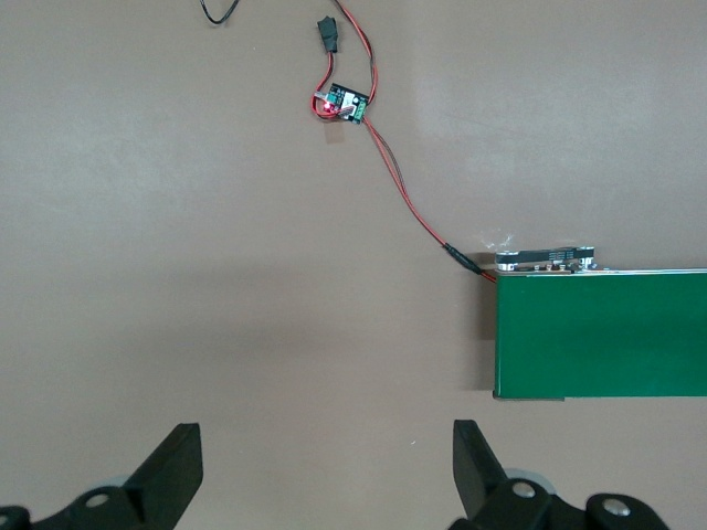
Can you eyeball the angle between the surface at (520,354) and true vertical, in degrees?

87

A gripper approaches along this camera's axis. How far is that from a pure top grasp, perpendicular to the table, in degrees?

10

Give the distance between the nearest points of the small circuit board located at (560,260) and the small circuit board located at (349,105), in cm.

22.6

